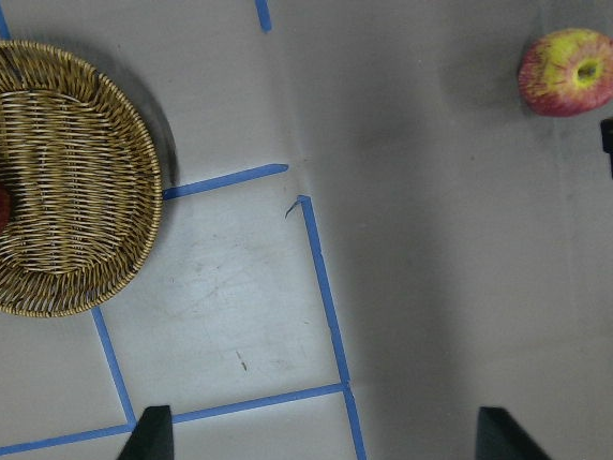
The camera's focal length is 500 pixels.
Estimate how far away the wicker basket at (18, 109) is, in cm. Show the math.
Actual span ≈ 24.4 cm
Edge pixels: (44, 44), (44, 316)
Span in the image = 316 - 44 = 272 px
Depth = focal length × actual span / span in the image = 500 × 24.4 / 272 = 44.9 cm
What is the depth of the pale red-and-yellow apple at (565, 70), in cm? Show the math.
Actual span ≈ 6.6 cm
Edge pixels: (565, 29), (565, 116)
Span in the image = 116 - 29 = 87 px
Depth = focal length × actual span / span in the image = 500 × 6.6 / 87 = 37.9 cm
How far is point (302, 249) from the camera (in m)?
0.490
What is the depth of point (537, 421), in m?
0.526
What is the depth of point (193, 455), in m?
0.551
